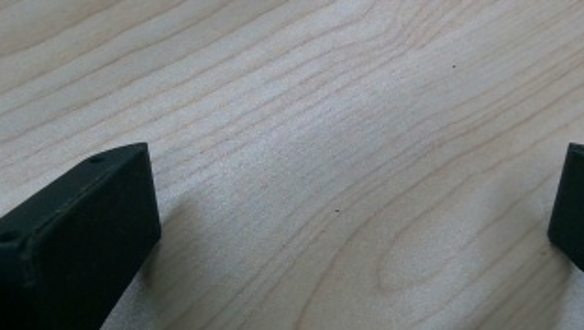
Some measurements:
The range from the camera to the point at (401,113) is 5.6 inches.
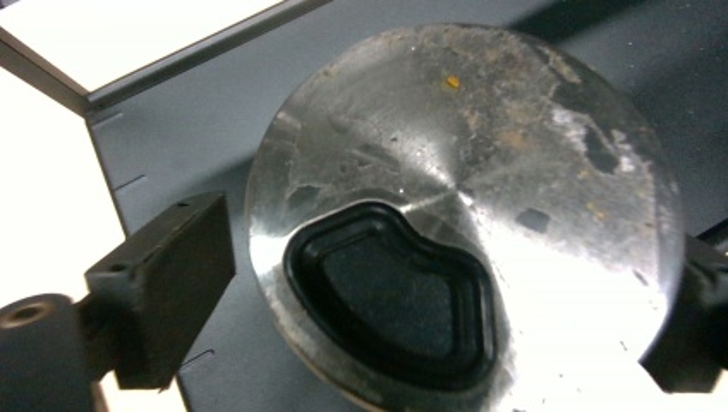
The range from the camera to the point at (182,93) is 10.0 inches.
